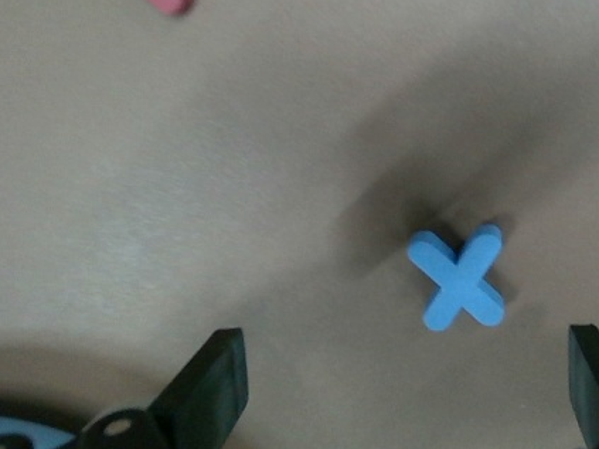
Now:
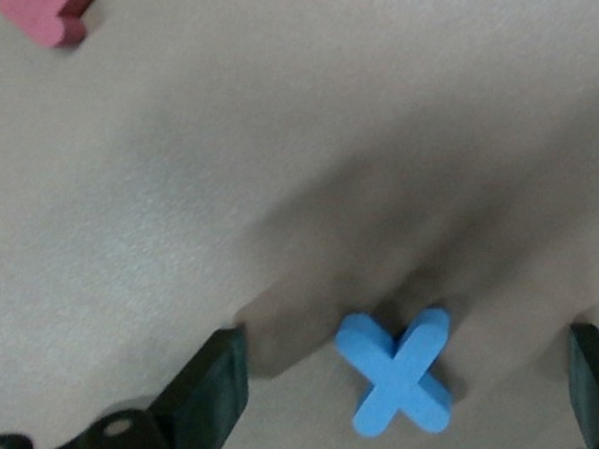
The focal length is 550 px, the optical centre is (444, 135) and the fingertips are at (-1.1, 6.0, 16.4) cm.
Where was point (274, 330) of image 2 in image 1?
[353, 242]
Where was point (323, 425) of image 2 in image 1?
[399, 321]
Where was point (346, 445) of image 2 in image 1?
[418, 338]
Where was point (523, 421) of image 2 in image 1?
[566, 315]
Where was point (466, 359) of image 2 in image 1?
[517, 264]
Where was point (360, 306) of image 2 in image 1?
[426, 224]
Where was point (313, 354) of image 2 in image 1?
[389, 261]
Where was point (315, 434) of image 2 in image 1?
[392, 329]
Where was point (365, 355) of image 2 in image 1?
[432, 262]
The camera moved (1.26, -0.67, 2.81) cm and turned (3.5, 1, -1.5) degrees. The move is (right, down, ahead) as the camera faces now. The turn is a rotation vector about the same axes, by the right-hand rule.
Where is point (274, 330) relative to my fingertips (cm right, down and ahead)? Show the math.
In image 1: (353, 242)
Lens distortion: small
Corrected for the turn = (353, 242) rotated by (-3.5, -1, 1.5) degrees = (339, 275)
Disparity in x = 339 - 274 = 65 px
Pixels from centre = 339 - 444 = -105 px
Depth = (focal length × move right - pixels from centre × move ahead) / disparity = (550 × 1.26 - (-105) × 2.81) / 65 = (693 - (-295.05)) / 65 = 988.05 / 65 = 15.2 cm
Right of the camera = (x - centre x) × depth / focal length = (274 - 444) × 15.2 / 550 = -4.7 cm
Down from the camera = (y - centre y) × depth / focal length = (330 - 135) × 15.2 / 550 = 5.4 cm
Offset = (right, down, depth) - fingertips = (-4.7, 5.4, 15.2) - (-1.1, 6.0, 16.4) = (-3.6, -0.6, -1.2) cm
Is that point where the fingertips would close? maybe
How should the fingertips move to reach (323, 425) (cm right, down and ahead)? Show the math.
In image 1: (399, 321)
Lens distortion: small
Corrected for the turn = (399, 321) rotated by (-3.5, -1, 1.5) degrees = (383, 358)
Disparity in y = 358 - 425 = -67 px
Pixels from centre = 358 - 135 = 223 px
Depth = (focal length × move down - pixels from centre × move ahead) / disparity = (550 × (-0.67) - 223 × 2.81) / (-67) = (-368.5 - 626.63) / (-67) = -995.13 / (-67) = 14.9 cm
Right of the camera = (x - centre x) × depth / focal length = (323 - 444) × 14.9 / 550 = -3.3 cm
Down from the camera = (y - centre y) × depth / focal length = (425 - 135) × 14.9 / 550 = 7.9 cm
Offset = (right, down, depth) - fingertips = (-3.3, 7.9, 14.9) - (-1.1, 6.0, 16.4) = (-2.2, 1.9, -1.5) cm
Is that point where the fingertips would close? maybe
